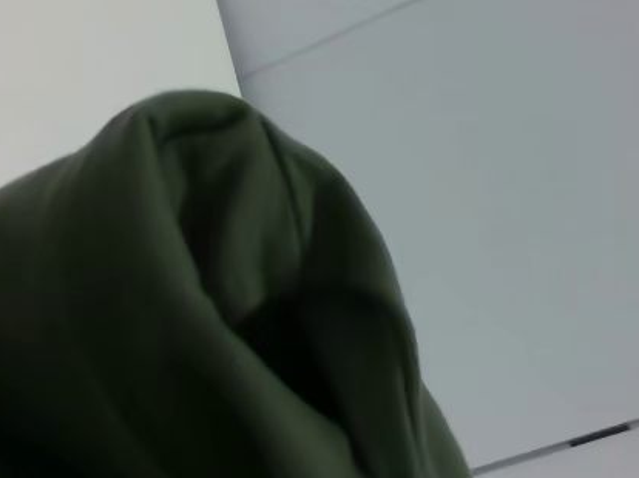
Operator: I need to know which is nearer the camera, the point at (608, 395) or the point at (229, 70). Use a full sentence.
Robot: Of the point at (229, 70) and the point at (608, 395), the one nearer the lens is the point at (608, 395).
Operator: I'd like the distance from the camera to the point at (542, 282). Measure in centimeters. Use a full sentence.
Robot: The distance between the lens and the point at (542, 282) is 70.5 cm.
Operator: How far away from the viewer does the point at (524, 435) sit in centimeters? Use a full sentence.
Robot: The distance between the lens and the point at (524, 435) is 68.3 cm.
Operator: From this vantage point, how far off is the point at (618, 278) in centimeters? Use a full sentence.
Robot: Measured from the camera, the point at (618, 278) is 69.0 cm away.
